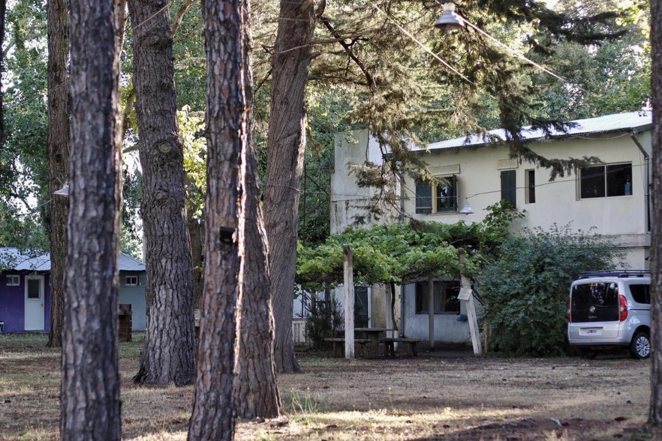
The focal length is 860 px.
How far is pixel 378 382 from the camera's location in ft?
47.6

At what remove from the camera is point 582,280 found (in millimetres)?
21469

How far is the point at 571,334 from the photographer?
21.5 meters

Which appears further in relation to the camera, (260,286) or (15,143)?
(15,143)

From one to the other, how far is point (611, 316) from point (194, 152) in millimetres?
11947

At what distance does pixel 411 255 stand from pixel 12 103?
1732 cm

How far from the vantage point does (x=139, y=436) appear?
8312mm

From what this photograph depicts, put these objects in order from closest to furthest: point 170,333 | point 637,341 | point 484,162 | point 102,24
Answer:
point 102,24 < point 170,333 < point 637,341 < point 484,162

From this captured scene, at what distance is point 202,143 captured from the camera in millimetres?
25391

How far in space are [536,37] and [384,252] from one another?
780 cm

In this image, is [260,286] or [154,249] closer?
[260,286]

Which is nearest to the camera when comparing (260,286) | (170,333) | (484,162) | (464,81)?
(260,286)

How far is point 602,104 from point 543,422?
3022 centimetres

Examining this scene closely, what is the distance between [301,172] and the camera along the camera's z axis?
17344mm

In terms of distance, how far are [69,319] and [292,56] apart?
463 inches

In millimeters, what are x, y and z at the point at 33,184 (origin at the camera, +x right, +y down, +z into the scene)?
(-12728, -1529, 36938)

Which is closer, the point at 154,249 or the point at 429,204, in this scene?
the point at 154,249

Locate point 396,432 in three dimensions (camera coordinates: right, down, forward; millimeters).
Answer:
(631, 2044, 8312)

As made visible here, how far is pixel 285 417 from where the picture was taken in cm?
936

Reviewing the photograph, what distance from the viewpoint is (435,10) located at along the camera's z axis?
17.3m

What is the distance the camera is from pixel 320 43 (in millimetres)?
17141

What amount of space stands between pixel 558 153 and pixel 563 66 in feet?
31.2

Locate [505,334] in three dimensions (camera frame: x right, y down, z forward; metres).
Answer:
(4.66, 3.05, 23.09)
